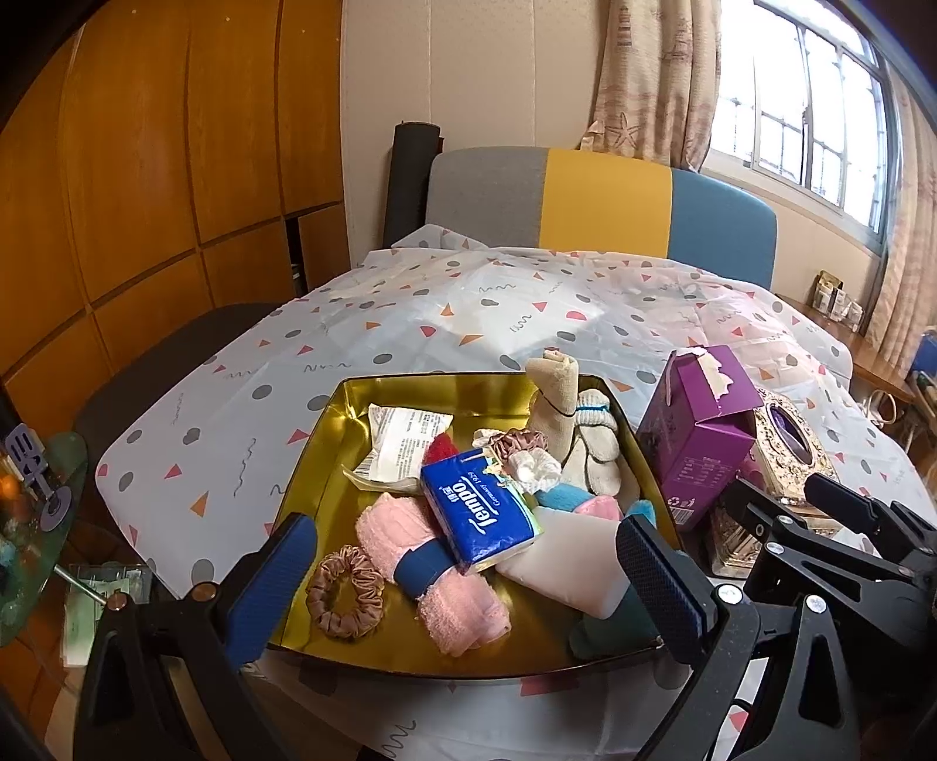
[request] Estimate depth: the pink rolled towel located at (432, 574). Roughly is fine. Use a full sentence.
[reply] The depth of the pink rolled towel located at (432, 574) is 21 centimeters.
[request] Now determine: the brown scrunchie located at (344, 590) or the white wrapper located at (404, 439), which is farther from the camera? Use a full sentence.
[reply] Comparing the white wrapper located at (404, 439) and the brown scrunchie located at (344, 590), the more distant object is the white wrapper.
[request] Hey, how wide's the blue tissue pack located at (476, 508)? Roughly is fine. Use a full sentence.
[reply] The true width of the blue tissue pack located at (476, 508) is 5 centimeters.
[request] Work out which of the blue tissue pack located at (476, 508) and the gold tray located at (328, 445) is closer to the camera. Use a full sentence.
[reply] Weighing the blue tissue pack located at (476, 508) against the gold tray located at (328, 445) for camera distance, the nearer is the blue tissue pack.
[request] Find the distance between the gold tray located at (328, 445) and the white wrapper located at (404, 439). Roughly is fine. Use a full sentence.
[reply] Going straight from the gold tray located at (328, 445) to the white wrapper located at (404, 439) covers 8 centimeters.
